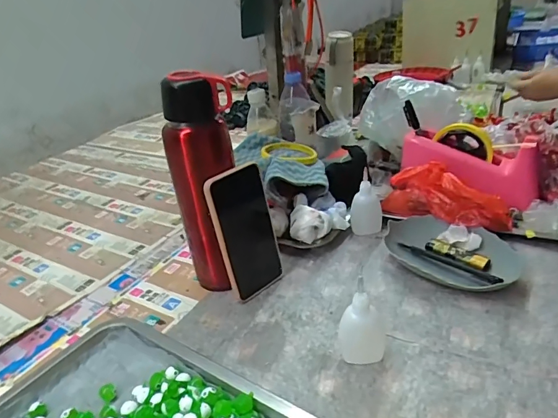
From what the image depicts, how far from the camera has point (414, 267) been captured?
527 mm

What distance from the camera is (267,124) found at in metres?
0.777

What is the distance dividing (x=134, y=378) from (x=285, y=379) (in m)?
0.157

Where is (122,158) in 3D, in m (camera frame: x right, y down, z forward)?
(-0.389, -0.126, 1.044)

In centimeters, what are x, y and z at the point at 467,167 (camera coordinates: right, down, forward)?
(27.9, -6.1, 62.2)

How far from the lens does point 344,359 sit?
1.382ft

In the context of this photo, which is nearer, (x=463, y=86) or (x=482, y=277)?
(x=482, y=277)

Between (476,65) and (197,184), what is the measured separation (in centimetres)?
114.9

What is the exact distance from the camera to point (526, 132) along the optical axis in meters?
0.626

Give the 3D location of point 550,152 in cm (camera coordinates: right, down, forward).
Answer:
(39.2, -8.2, 60.4)

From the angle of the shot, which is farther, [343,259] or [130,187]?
[130,187]

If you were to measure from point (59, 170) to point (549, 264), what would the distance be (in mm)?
979

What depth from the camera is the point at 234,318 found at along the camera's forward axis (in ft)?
1.633

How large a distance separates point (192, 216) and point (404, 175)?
0.954ft

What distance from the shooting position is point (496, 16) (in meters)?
1.210

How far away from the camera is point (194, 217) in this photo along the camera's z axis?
20.21 inches

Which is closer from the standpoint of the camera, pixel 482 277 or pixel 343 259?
pixel 482 277

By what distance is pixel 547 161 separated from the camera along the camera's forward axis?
60.8cm

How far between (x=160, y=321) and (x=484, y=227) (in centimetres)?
42.9

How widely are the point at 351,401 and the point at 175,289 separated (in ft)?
0.928

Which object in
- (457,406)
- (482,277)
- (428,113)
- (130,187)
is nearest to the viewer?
(457,406)

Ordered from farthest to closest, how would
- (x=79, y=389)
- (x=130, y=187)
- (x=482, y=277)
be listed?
1. (x=130, y=187)
2. (x=482, y=277)
3. (x=79, y=389)

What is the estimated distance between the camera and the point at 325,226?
1.887ft
